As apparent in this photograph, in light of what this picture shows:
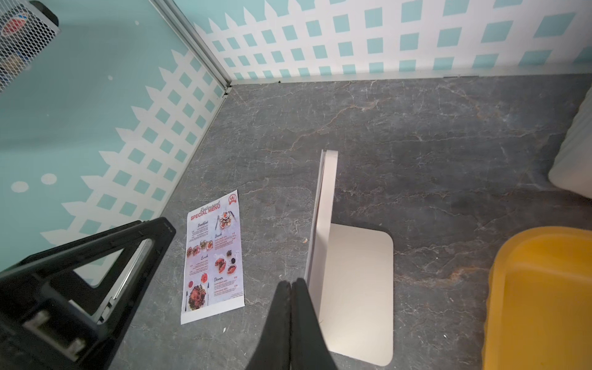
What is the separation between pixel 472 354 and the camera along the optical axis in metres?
0.224

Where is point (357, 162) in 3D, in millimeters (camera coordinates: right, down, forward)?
(119, -28, 370)

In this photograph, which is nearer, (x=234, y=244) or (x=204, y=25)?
(x=234, y=244)

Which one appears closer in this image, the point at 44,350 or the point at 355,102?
the point at 44,350

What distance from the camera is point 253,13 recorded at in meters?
0.465

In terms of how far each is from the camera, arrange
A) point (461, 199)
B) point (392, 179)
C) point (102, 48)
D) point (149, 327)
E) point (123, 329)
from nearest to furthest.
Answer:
1. point (123, 329)
2. point (461, 199)
3. point (392, 179)
4. point (149, 327)
5. point (102, 48)

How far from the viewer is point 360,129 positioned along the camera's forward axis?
396mm

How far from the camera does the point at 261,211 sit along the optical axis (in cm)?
40.9

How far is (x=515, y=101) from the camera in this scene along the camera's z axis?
30.9 cm

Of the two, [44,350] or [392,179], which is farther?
[392,179]

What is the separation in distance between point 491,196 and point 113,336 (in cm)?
40.0

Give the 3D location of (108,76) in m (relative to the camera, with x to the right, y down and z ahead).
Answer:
(-0.406, -0.215, 0.460)

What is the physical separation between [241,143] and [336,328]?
405mm

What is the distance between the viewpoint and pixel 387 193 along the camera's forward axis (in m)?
0.329

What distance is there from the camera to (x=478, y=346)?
0.225 m

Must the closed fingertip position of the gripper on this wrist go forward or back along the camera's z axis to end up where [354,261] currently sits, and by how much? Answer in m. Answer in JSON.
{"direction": "forward", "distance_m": 0.209}

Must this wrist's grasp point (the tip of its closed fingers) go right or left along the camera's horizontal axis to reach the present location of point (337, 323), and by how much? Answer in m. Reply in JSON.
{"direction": "right", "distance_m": 0.063}

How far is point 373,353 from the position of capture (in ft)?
0.836

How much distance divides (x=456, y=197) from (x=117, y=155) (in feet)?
2.255

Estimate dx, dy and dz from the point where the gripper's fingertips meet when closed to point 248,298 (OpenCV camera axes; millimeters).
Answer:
(-72, 136, 253)

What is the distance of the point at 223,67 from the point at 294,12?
32.3cm

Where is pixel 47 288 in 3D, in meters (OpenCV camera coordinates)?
(-0.115, 0.048, 0.097)

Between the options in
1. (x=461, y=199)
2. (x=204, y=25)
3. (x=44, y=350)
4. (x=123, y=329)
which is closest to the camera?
(x=44, y=350)

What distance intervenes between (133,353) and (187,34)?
70.3cm

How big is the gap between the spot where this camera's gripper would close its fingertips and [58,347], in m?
0.110

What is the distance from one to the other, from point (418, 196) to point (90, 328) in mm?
361

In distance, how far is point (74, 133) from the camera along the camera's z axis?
431 mm
